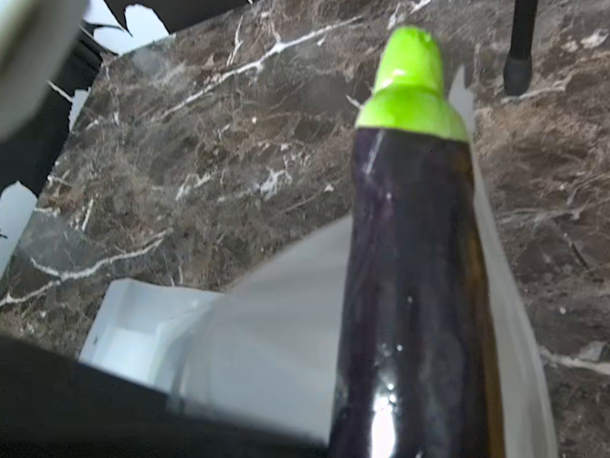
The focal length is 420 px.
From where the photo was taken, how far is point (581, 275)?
19.7 centimetres

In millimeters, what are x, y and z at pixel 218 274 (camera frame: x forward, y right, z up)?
(371, -66, -36)

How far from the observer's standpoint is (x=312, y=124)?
38.5 centimetres

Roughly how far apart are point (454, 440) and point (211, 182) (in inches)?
15.41

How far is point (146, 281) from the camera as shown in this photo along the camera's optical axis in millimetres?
425

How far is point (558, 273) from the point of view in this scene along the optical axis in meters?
0.20

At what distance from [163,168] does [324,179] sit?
21.8 cm

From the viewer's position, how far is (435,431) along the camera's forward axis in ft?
0.21

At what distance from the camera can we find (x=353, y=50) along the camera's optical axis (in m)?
0.40

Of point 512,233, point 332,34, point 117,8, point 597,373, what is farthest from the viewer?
point 117,8

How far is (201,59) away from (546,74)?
0.40 m

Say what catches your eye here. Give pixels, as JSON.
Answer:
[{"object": "long dark purple eggplant", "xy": [414, 304]}]

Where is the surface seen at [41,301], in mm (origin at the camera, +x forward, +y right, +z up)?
(516, -262, -73)

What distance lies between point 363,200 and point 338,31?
379mm

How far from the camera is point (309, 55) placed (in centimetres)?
43.1

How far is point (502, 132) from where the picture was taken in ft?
0.87

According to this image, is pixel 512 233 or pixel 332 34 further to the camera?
pixel 332 34

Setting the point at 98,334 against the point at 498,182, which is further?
the point at 98,334
